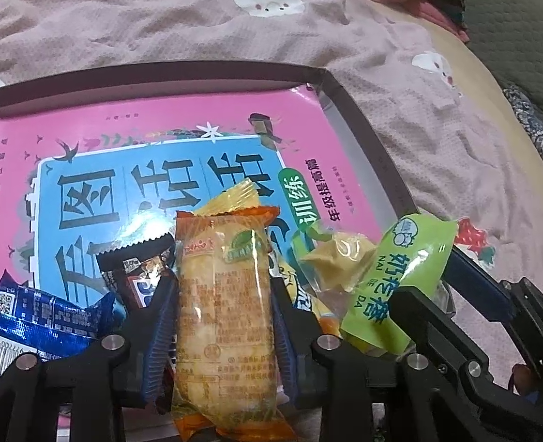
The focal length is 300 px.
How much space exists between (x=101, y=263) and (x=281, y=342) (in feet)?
0.314

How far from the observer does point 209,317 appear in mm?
106

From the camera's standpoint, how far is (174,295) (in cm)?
10.8

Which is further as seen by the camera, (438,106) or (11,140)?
(438,106)

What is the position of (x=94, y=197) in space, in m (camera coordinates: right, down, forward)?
(-0.103, -0.013, 0.153)

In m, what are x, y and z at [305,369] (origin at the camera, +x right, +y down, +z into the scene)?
(0.011, 0.040, 0.075)

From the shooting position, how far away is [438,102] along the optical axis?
0.304 metres

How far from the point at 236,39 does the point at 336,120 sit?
0.121 meters

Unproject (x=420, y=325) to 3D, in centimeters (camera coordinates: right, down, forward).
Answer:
(6.3, 4.3, 10.8)

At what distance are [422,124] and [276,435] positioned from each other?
0.301m

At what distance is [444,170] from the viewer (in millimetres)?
275

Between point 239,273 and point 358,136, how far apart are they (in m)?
0.172

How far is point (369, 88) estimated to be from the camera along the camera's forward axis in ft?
0.899

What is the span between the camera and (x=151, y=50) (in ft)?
0.689

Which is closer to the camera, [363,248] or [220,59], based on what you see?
[363,248]

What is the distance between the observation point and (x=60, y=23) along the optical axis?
0.194m

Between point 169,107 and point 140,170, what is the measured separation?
0.062m

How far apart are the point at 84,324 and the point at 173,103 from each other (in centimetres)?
16.8

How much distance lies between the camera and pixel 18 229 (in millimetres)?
127

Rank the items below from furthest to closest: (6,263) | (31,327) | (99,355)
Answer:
(6,263)
(31,327)
(99,355)

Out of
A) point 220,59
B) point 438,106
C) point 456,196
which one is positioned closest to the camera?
point 220,59

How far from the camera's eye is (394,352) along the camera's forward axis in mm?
127

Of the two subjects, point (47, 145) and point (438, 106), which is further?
point (438, 106)
